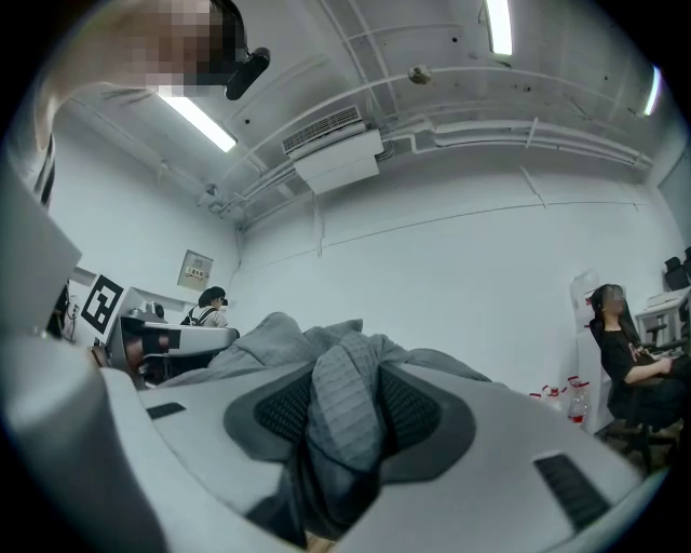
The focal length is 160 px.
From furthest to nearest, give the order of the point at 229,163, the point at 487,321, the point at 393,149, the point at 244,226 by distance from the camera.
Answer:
the point at 244,226 > the point at 229,163 > the point at 393,149 > the point at 487,321

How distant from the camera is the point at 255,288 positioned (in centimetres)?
228.1

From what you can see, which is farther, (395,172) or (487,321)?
(395,172)

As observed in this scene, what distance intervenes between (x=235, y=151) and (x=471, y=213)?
2.99 meters

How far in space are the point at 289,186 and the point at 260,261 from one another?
1.29 meters

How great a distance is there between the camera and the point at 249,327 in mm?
2105

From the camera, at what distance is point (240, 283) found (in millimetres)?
2492

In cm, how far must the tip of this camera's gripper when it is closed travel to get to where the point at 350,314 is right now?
150.3

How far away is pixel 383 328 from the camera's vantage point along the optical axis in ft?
4.62

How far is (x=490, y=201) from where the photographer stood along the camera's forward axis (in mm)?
1301

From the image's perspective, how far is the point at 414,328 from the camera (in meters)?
1.31

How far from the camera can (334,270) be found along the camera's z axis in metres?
1.80

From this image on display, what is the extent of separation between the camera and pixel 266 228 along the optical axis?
2.63 metres

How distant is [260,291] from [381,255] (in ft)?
5.82

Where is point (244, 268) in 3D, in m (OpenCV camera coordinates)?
(-1.793, -0.162, 2.556)

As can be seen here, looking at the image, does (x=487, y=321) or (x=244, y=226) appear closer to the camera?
(x=487, y=321)

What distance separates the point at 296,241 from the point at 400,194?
4.872 feet

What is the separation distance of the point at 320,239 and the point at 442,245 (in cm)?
139.8

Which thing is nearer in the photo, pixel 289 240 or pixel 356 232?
pixel 356 232

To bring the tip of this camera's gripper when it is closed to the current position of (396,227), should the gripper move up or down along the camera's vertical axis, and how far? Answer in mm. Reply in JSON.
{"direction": "up", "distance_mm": 588}

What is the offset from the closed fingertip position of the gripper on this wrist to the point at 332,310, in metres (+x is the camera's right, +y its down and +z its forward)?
(-0.159, 0.288, 1.564)

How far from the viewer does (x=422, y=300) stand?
1347mm

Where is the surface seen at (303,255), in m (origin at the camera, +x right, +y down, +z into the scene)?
(-0.569, -0.288, 2.058)

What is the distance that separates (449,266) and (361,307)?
2.975ft

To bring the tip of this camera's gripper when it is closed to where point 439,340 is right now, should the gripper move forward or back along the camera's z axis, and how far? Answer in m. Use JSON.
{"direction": "forward", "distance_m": 1.085}

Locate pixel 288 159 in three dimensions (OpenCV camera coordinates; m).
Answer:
(-0.770, -1.544, 1.788)

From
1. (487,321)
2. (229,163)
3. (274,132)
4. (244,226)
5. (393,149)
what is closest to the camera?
(487,321)
